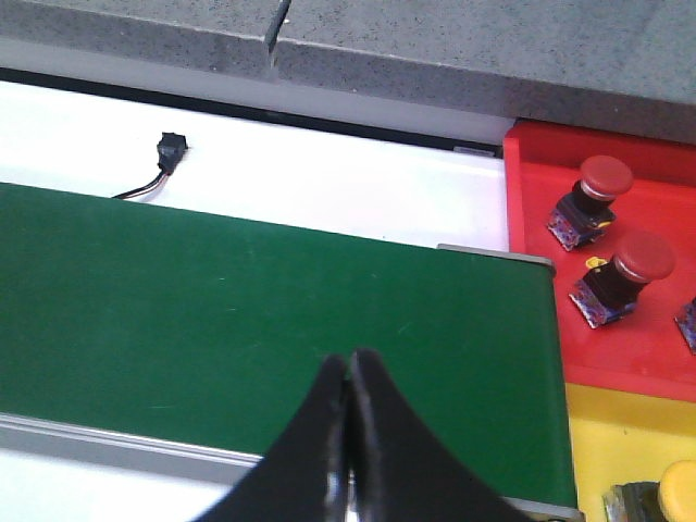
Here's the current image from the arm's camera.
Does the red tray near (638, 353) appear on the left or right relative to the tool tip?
right
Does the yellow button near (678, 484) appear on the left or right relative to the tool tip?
right
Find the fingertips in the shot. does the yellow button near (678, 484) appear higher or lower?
lower
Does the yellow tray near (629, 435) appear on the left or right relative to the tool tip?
right
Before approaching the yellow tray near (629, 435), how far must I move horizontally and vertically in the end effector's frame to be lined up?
right: 18.3 cm; down: 17.0 cm
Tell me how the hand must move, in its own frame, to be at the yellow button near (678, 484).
right: 16.1 cm; down: 13.2 cm; forward: 11.2 cm
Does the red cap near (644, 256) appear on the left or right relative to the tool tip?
right
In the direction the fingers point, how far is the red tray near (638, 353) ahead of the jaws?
roughly 24.4 cm
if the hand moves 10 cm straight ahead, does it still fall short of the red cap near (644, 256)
yes
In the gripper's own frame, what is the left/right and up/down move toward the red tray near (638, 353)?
right: 20.9 cm; down: 13.8 cm
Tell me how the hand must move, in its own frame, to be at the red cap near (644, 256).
right: 19.0 cm; down: 5.7 cm; forward: 23.1 cm
